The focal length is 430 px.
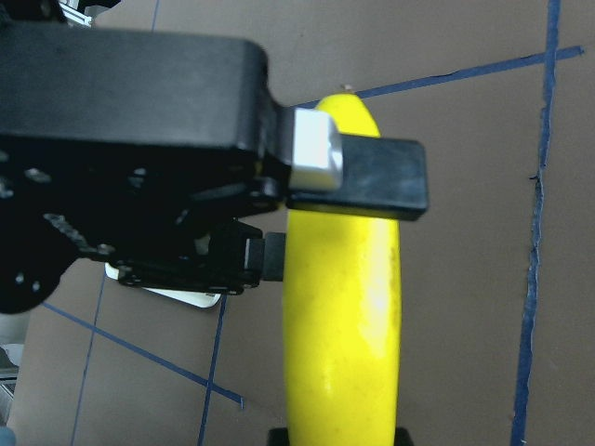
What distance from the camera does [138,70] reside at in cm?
9.0

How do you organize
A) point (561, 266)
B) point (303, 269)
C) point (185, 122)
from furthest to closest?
point (561, 266) → point (303, 269) → point (185, 122)

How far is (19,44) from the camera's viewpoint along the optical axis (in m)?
0.087

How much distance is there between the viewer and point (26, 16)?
103 mm

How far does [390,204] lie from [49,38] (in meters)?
0.085

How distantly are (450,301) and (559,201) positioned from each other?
0.126 m

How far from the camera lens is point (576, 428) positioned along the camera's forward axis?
0.318m

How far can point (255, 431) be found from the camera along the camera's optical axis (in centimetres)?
53.4

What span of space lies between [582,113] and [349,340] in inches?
13.54

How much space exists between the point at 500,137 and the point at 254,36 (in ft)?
1.472

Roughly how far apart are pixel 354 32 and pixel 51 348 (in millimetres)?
964

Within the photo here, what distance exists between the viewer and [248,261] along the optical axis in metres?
0.200

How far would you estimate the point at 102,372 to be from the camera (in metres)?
0.822

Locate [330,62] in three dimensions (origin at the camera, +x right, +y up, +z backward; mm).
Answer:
(42, 209, -564)

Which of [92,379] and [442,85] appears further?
[92,379]

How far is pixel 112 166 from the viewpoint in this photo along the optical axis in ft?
0.307

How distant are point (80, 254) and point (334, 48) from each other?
0.492m

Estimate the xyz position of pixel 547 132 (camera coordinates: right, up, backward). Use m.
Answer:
(0.215, 0.077, -0.371)

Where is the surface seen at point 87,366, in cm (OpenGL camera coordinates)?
(-42.6, -29.3, -86.8)

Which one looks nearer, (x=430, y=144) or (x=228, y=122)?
(x=228, y=122)

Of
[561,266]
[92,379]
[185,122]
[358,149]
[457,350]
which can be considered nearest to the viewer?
[185,122]

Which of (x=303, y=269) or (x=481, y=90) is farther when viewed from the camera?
(x=481, y=90)

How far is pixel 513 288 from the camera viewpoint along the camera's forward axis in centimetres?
36.6
